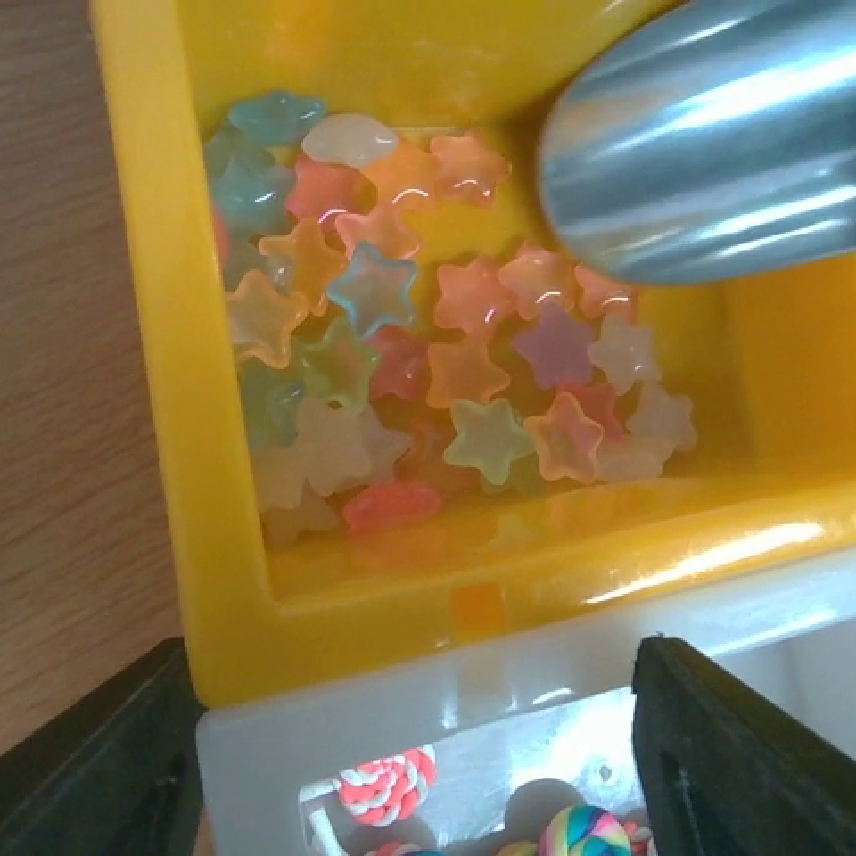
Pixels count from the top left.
Q1. Should a stitched panorama frame go on the right or left edge to reveal more space on the scoop @ (749, 134)'s side of the gripper?
A. right
B. left
A1. A. right

Q2. Pulling the scoop @ (749, 134) to centre it in the picture: is the leading edge its right or left side?
A. right
B. left
A2. B. left

